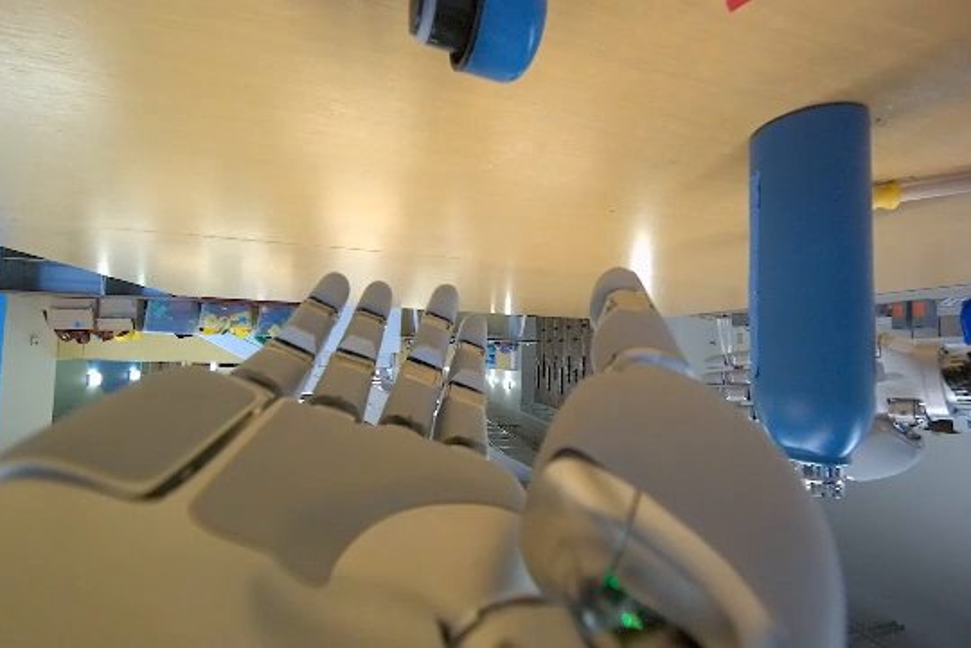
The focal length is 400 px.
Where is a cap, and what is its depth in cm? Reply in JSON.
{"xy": [475, 35], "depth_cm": 15.6}
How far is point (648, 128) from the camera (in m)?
0.277
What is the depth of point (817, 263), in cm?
25.2
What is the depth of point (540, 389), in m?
6.226
